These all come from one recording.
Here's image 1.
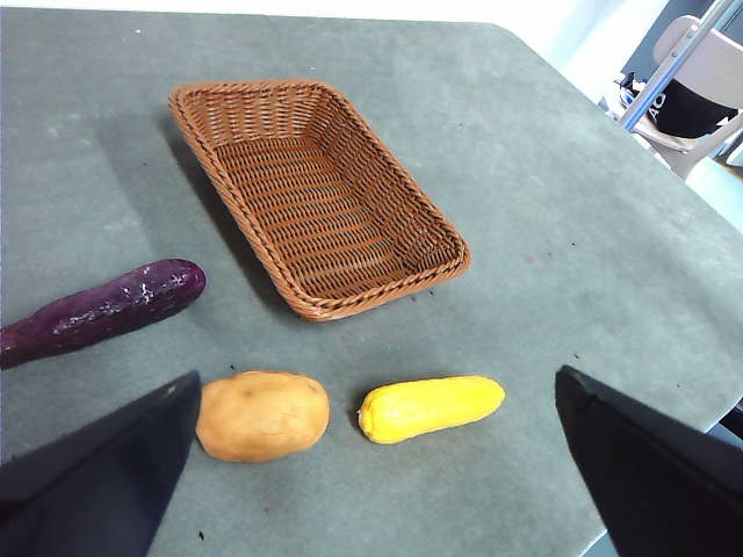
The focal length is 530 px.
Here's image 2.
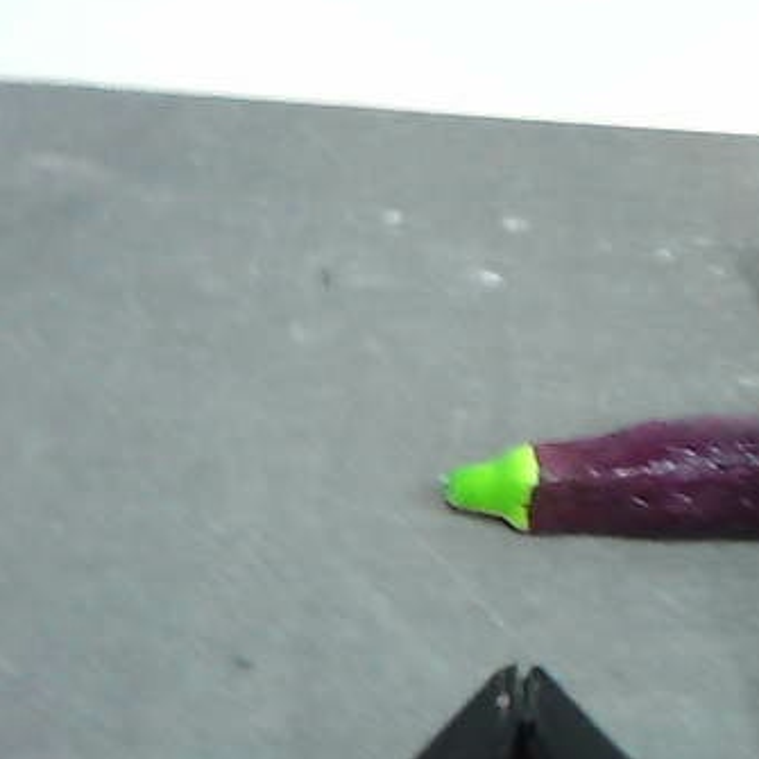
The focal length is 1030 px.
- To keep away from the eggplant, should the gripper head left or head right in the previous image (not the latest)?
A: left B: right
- B
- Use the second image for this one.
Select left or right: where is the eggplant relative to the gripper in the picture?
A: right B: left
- A
